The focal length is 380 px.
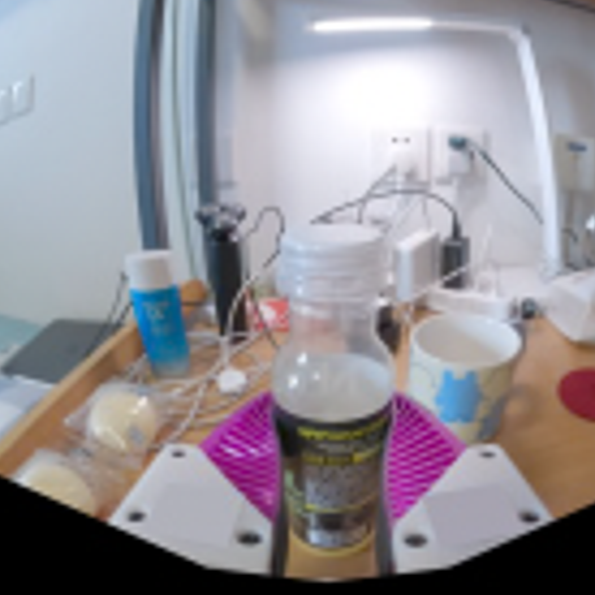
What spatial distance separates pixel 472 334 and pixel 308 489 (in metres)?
0.217

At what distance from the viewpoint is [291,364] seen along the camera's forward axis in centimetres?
11.3

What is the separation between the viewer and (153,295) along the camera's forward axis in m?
0.333

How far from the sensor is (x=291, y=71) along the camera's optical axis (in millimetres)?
496

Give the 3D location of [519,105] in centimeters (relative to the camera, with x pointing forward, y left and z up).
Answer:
(45.5, -34.5, 28.9)

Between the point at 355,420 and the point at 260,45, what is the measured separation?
571 mm

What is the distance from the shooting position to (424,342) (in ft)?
0.937

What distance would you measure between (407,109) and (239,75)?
10.55 inches

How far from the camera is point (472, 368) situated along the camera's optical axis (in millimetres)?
220

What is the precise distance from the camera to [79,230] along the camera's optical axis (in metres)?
0.655

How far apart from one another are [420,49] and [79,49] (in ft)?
2.086

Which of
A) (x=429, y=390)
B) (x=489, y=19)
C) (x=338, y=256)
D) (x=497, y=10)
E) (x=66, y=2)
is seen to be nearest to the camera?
(x=338, y=256)

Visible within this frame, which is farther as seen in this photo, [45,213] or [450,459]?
[45,213]

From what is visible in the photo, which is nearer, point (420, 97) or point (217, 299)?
point (217, 299)

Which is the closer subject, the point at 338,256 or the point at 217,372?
the point at 338,256

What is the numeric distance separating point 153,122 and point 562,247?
61.1 cm

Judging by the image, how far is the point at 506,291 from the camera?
464mm

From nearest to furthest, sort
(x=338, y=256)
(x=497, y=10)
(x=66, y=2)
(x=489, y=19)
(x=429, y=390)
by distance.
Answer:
(x=338, y=256)
(x=429, y=390)
(x=489, y=19)
(x=497, y=10)
(x=66, y=2)

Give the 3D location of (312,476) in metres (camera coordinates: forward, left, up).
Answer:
(0.121, -0.004, -0.063)

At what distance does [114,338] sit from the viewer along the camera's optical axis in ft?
1.238

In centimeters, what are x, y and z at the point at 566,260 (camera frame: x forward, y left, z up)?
(48.5, -42.5, 4.3)

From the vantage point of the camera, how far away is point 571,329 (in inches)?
14.02

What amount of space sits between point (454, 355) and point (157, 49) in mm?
429
